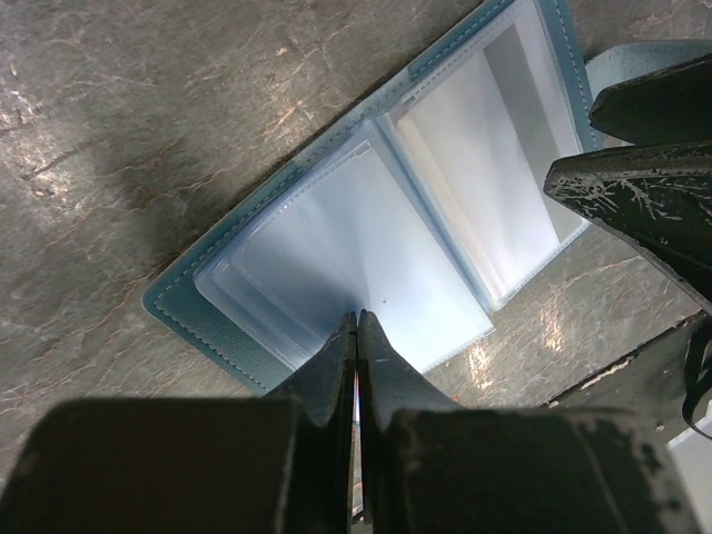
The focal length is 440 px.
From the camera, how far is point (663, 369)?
27.8 centimetres

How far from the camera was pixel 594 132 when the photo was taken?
165 millimetres

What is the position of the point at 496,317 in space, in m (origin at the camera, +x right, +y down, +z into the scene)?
(0.059, 0.022, 0.192)

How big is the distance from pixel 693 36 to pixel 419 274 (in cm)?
15.1

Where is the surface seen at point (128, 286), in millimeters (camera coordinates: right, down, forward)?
(-66, 5, 122)

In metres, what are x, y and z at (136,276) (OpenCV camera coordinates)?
(-0.064, 0.002, 0.122)

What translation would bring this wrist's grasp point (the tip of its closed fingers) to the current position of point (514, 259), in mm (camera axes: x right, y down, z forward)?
(62, -23, 24)

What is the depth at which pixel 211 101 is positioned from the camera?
0.370 ft

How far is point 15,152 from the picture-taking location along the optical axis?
0.100 metres

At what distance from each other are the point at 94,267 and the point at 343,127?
0.260 feet

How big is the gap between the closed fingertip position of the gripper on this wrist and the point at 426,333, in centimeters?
3.2

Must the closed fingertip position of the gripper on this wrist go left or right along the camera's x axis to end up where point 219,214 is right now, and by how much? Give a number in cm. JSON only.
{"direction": "left", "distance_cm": 3.9}

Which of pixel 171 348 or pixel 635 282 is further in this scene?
pixel 635 282

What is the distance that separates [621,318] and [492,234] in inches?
4.95

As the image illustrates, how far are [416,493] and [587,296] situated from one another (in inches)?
8.43

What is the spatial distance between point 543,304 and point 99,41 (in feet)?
0.626

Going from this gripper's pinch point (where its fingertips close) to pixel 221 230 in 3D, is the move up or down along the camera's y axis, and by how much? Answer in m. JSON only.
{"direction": "up", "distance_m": 0.030}

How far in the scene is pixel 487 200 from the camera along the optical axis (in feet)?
0.507

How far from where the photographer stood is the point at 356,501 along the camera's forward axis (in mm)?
66

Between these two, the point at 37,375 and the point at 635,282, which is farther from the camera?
the point at 635,282

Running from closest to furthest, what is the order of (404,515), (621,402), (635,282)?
1. (404,515)
2. (635,282)
3. (621,402)

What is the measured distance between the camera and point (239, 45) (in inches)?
4.35

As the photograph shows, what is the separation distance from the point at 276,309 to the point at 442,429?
0.111 meters

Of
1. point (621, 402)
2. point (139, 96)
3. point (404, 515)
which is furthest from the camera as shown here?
point (621, 402)

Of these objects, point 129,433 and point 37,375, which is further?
point 37,375

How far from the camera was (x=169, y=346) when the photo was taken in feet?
0.441

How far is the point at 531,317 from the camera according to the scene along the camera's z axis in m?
0.203
